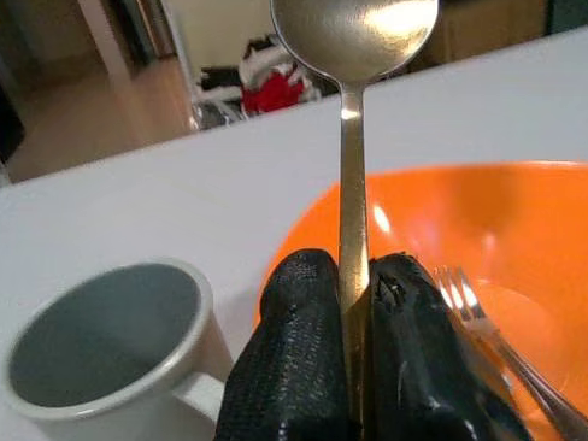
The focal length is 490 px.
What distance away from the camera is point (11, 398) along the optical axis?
0.576ft

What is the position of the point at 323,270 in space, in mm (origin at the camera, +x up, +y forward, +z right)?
(-9, 87, 5)

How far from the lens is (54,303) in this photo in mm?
219

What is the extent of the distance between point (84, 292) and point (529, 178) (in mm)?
232

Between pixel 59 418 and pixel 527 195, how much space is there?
24.1 centimetres

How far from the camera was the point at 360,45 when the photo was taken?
0.437ft

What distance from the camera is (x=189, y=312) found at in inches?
8.79

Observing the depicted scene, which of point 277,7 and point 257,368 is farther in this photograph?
point 277,7

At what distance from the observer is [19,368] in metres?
0.193

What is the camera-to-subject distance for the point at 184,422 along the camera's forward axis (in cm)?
19.1

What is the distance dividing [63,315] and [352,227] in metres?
0.167

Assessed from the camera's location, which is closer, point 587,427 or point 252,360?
point 252,360

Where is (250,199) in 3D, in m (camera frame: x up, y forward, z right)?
(0.018, 0.434, -0.038)

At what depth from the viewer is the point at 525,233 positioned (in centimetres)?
26.0

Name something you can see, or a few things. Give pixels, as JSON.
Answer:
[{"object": "grey mug", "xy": [116, 387]}]

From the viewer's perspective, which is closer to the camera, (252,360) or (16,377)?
(252,360)

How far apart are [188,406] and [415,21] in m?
0.156

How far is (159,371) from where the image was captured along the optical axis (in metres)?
0.177
